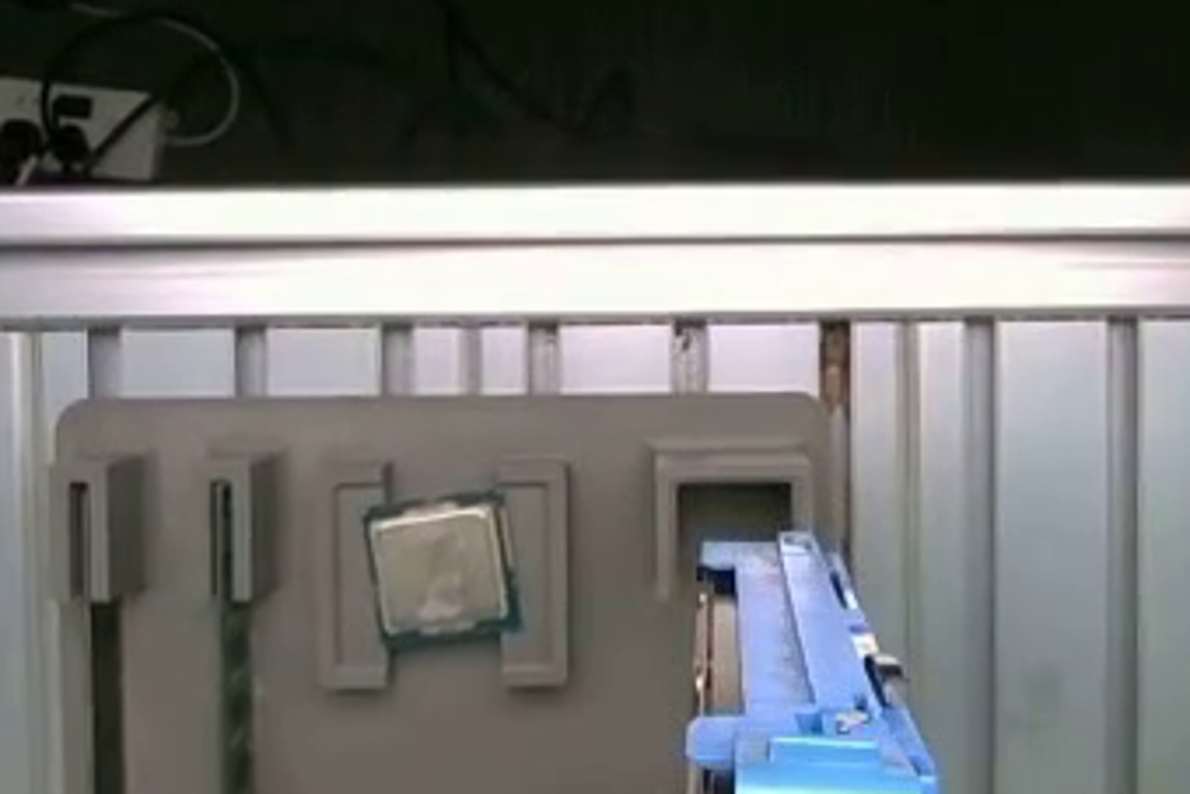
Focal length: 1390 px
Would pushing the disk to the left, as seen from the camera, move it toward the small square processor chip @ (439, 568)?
Yes.

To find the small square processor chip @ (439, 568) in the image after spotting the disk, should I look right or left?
Left.

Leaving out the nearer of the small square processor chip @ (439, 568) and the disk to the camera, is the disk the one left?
No.

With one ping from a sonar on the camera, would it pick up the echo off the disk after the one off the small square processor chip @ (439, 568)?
No.

